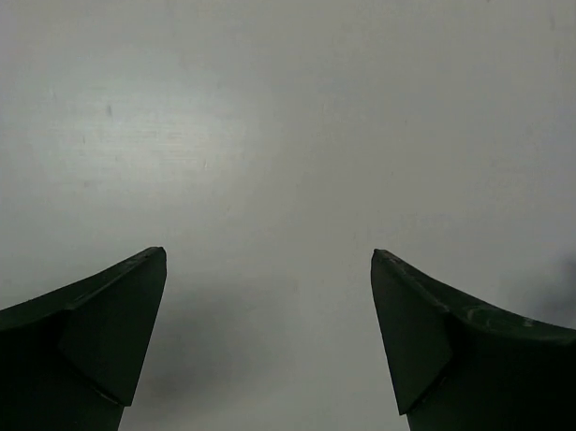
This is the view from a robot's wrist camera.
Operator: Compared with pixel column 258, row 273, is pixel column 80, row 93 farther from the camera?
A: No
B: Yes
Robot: A: No
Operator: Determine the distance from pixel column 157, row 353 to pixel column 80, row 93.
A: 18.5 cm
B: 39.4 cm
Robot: A: 18.5 cm
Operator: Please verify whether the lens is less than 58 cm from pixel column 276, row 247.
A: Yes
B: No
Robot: A: Yes
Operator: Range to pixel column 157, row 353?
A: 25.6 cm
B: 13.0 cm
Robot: A: 25.6 cm
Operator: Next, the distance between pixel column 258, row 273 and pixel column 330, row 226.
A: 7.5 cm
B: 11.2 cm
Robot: A: 7.5 cm
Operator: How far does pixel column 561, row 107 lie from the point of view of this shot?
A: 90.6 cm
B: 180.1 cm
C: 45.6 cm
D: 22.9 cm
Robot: C: 45.6 cm
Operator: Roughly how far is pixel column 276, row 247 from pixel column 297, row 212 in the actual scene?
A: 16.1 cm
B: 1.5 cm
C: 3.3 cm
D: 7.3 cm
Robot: C: 3.3 cm
